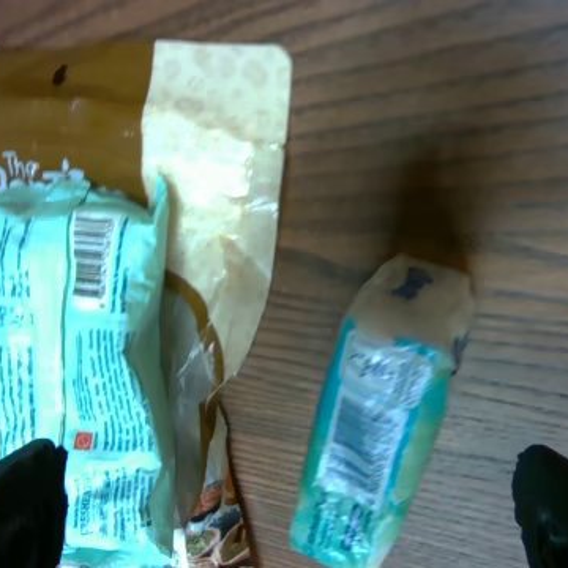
(1) What is the distance that the fingertips are from the Kleenex tissue pack seen at 379,414 (m)? Number only.
Solution: 0.023
